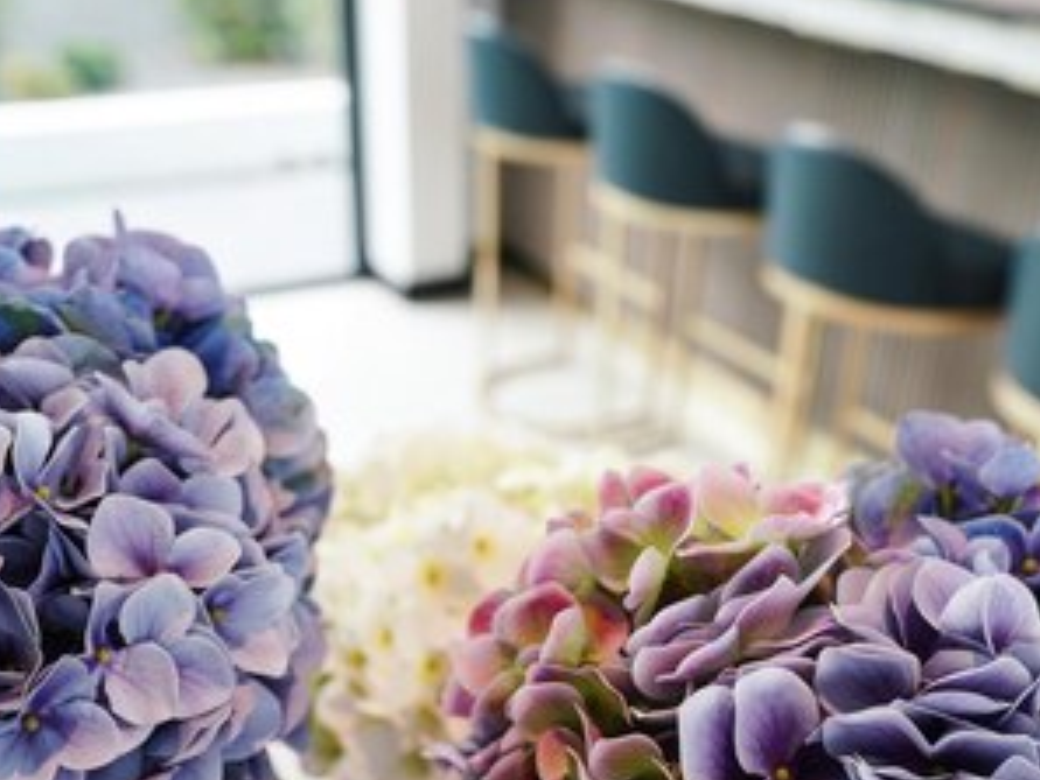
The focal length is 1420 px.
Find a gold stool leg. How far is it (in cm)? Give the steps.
Pixel: (607, 299)
Edges: (607, 201), (607, 421)
Size in pixels = 421 - 201 = 220 px
Physical size ≈ 45.9 cm
Depth = focal length · physical size / size in pixels = 1420 · 45.9 / 220 = 296.3 cm
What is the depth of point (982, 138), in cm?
227.5
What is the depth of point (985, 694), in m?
0.572
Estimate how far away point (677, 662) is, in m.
0.598
